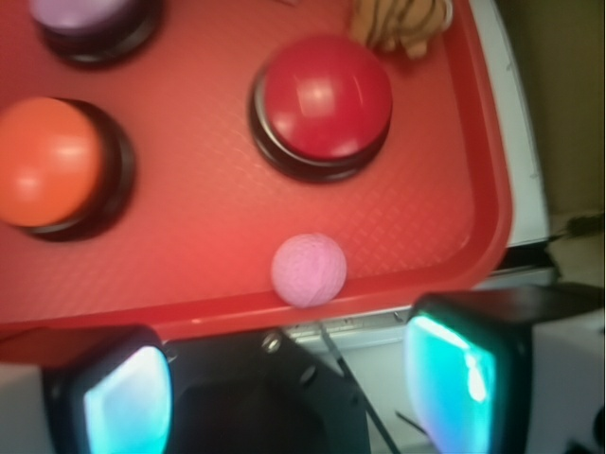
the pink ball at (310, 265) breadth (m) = 0.040
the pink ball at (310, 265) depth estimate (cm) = 16.0
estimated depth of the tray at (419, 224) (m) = 0.203
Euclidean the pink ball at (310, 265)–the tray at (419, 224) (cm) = 8.9
